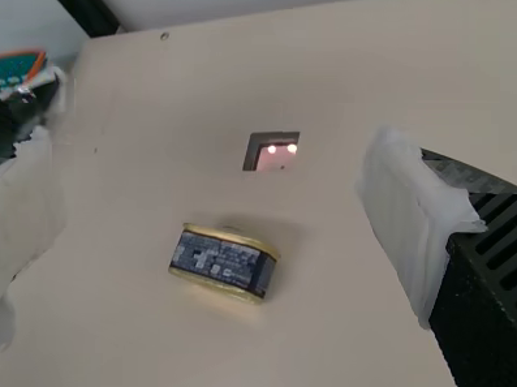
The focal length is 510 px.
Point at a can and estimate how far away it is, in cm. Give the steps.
Location: (228, 262)
Endpoints: (177, 243), (270, 277)
Span in pixels = √((270 - 177)² + (277 - 243)²) = 99 px
Actual span ≈ 9.6 cm
Depth = focal length · actual span / span in pixels = 510 · 9.6 / 99 = 49.5 cm
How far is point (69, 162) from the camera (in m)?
0.703
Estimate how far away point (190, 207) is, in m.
0.583
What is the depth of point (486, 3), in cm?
55.9
